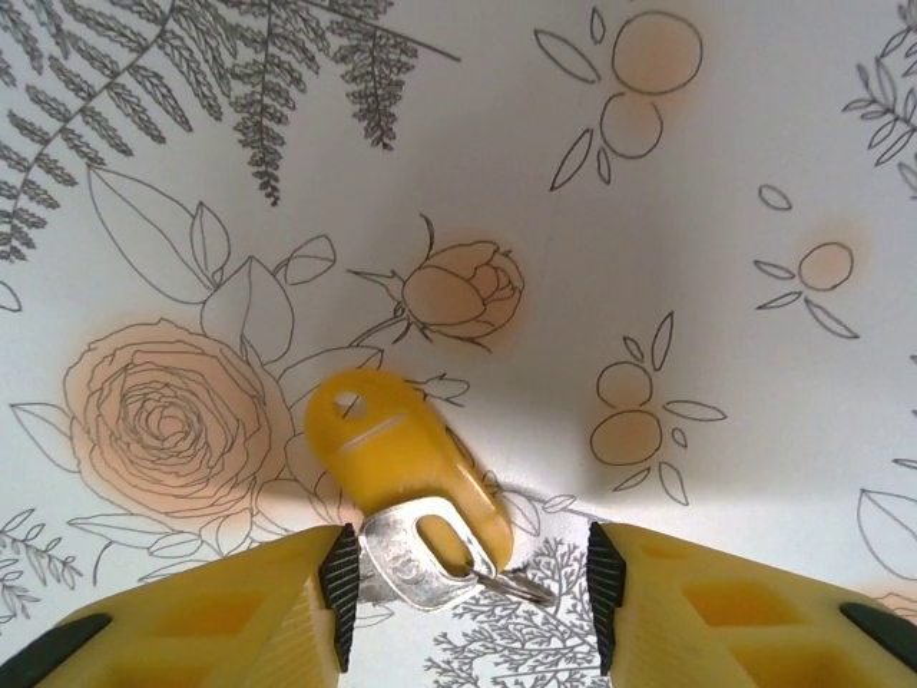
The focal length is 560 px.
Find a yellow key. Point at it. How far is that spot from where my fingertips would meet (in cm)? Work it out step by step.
Where the fingertips would meet: at (474, 549), depth ≈ 9.4 cm
Yellow key: at (380, 440), depth ≈ 9.8 cm
Ahead = object depth - fingertip depth = 9.8 - 9.4 = 0.4 cm
Right of the fingertips ≈ -1.6 cm
Down from the fingertips ≈ -1.7 cm
Total distance = √(ahead² + right² + down²) = √(0.4² + (-1.6)² + (-1.7)²) = 2.4 cm
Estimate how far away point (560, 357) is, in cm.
9.4
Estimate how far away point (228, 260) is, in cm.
9.0
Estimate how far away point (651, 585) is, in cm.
6.9
